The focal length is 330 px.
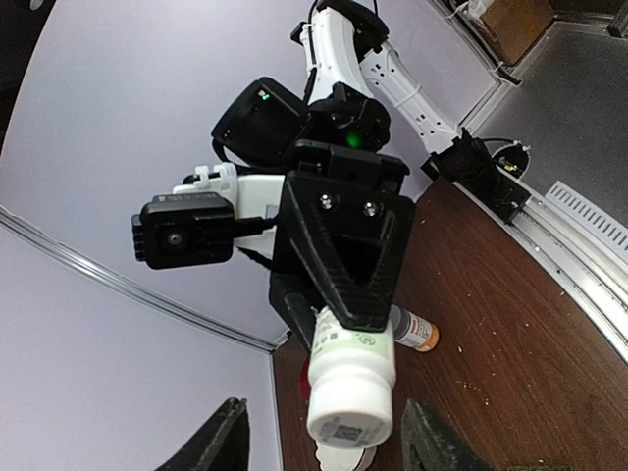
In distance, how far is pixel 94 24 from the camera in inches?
18.26

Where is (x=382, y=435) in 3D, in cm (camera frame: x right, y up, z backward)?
(1.7, -5.6, -8.6)

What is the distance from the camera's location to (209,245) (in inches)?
6.57

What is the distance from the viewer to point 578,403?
292mm

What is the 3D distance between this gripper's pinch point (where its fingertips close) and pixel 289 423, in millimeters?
763

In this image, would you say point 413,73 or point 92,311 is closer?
point 413,73

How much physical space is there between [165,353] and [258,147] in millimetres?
740

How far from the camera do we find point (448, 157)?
1.637 ft

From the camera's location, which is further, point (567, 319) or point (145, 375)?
point (145, 375)

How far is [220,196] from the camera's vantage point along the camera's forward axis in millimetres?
169

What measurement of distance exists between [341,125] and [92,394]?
0.723 m

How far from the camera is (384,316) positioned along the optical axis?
10.8cm

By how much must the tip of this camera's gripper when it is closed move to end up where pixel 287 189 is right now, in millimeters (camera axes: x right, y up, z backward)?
(-18, 78, -57)

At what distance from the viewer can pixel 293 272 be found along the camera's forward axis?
0.601ft

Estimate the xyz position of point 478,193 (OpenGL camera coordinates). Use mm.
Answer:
(292, 96, -570)

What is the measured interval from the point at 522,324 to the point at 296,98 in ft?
1.384

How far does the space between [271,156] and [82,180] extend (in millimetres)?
693

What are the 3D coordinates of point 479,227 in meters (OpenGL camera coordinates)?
(0.287, 0.033, -0.562)

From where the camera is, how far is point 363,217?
0.499 ft

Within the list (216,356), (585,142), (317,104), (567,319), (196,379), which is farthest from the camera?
(216,356)

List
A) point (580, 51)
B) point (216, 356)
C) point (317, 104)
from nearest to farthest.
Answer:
point (317, 104), point (580, 51), point (216, 356)

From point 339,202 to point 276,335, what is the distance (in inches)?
36.89

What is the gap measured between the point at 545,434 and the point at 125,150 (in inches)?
36.14

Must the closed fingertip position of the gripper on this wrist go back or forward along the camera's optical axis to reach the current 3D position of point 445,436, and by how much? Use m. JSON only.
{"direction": "back", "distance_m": 0.023}

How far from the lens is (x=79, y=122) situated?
0.574 metres

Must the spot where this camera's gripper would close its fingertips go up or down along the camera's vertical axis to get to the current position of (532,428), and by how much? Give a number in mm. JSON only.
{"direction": "down", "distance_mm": 185}

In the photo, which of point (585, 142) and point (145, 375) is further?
point (145, 375)
